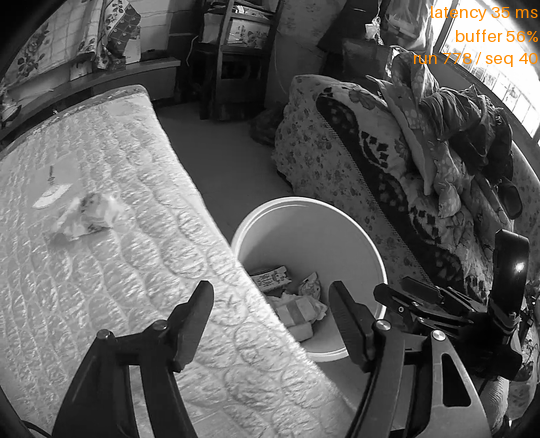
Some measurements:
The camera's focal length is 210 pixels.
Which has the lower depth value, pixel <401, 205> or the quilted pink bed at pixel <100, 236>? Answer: the quilted pink bed at pixel <100, 236>
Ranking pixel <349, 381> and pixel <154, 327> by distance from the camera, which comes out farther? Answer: pixel <349, 381>
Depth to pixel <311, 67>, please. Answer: 1099 millimetres
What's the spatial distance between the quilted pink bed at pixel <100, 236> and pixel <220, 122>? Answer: 1258 millimetres
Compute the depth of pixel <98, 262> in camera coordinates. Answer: 133 millimetres
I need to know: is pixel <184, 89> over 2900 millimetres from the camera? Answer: no
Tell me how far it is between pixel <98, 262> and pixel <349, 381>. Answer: 730 millimetres
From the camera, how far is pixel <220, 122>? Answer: 1179 millimetres
